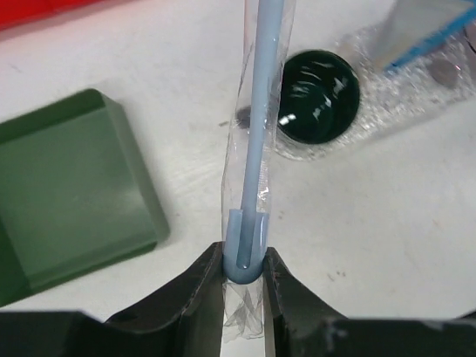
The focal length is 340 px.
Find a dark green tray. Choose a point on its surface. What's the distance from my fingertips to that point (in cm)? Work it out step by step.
Where the fingertips would meet: pixel (243, 252), depth ≈ 14.9 cm
Dark green tray: pixel (70, 209), depth ≈ 41.8 cm
Forward = object depth − fingertip depth = 41.8 − 14.9 = 26.9 cm
Right of the fingertips ≈ -22.2 cm
Down from the fingertips ≈ -2.2 cm
Total distance = √(forward² + right² + down²) = √(26.9² + (-22.2)² + (-2.2)²) = 34.9 cm
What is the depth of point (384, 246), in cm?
42.8
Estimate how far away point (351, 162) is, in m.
0.418
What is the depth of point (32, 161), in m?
0.412
